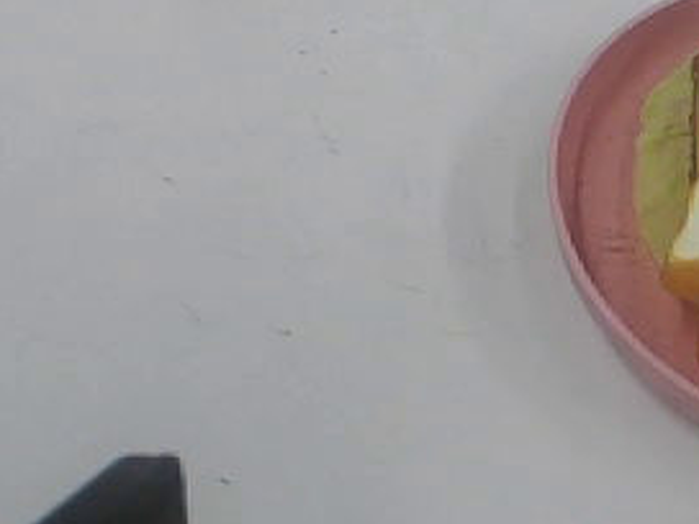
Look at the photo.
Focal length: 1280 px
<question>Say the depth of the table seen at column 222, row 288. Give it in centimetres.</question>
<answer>Approximately 45 cm.</answer>
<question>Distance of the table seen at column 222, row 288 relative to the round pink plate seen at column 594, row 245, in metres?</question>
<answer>Approximately 0.13 m.</answer>
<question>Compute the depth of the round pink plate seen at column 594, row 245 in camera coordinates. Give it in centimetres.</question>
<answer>Approximately 43 cm.</answer>
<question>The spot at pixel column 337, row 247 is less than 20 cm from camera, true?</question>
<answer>No.</answer>
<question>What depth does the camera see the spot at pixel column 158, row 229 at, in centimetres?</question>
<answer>Approximately 46 cm.</answer>
